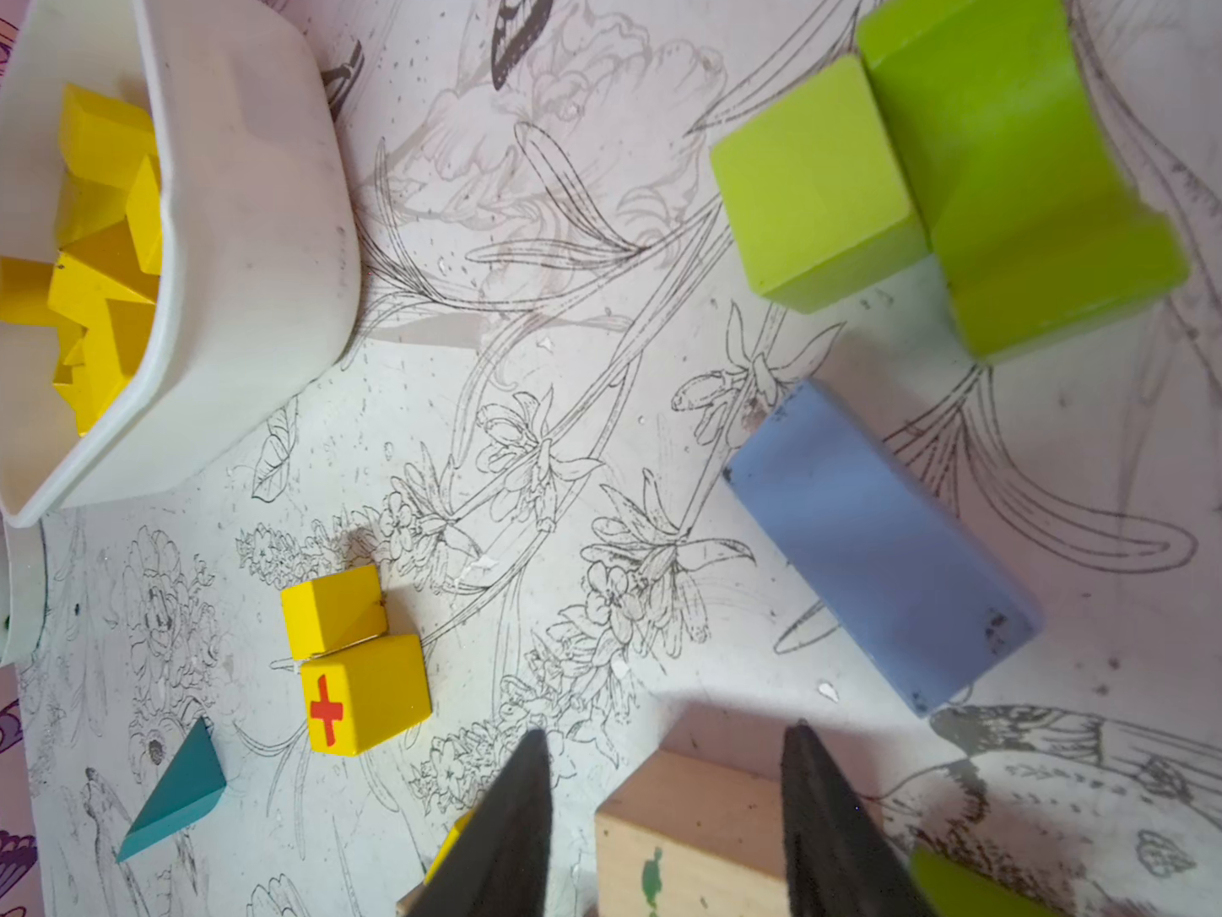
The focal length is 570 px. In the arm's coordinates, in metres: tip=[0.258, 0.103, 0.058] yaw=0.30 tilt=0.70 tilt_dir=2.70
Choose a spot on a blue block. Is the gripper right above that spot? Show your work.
Blue block: at (923, 598)
Going straight down, the gripper lands at: (781, 658)
Error right in the image ≈ 0.033 m
Error up in the image ≈ 0.022 m
Image right, in the arm's axes = (cos(yaw), sin(yaw)) = (cos(0.30), sin(0.30)) = (0.955, 0.296)
Image up, in the arm's axes = (-sin(yaw), cos(yaw)) = (-0.296, 0.955)
Move = error right · image right + error up · image up = 0.033 · (0.955, 0.296) + 0.022 · (-0.296, 0.955) = (0.025, 0.031) m
Goal = tip + move = (0.258, 0.103) + (0.025, 0.031) = (0.283, 0.134) m
Length of the move = √(0.025² + 0.031²) = 0.040 m
Lined up (within 0.02 m)? 0.040 ≥ 0.02, so no
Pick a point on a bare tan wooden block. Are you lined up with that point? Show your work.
Bare tan wooden block: at (687, 826)
Going straight down, the gripper lands at: (781, 658)
Error right in the image ≈ -0.013 m
Error up in the image ≈ -0.031 m
Image right, in the arm's axes = (cos(yaw), sin(yaw)) = (cos(0.30), sin(0.30)) = (0.955, 0.296)
Image up, in the arm's axes = (-sin(yaw), cos(yaw)) = (-0.296, 0.955)
Move = error right · image right + error up · image up = -0.013 · (0.955, 0.296) + (-0.031) · (-0.296, 0.955) = (-0.003, -0.033) m
Goal = tip + move = (0.258, 0.103) + (-0.003, -0.033) = (0.255, 0.070) m
Length of the move = √((-0.003)² + (-0.033)²) = 0.033 m
Lined up (within 0.02 m)? 0.033 ≥ 0.02, so no
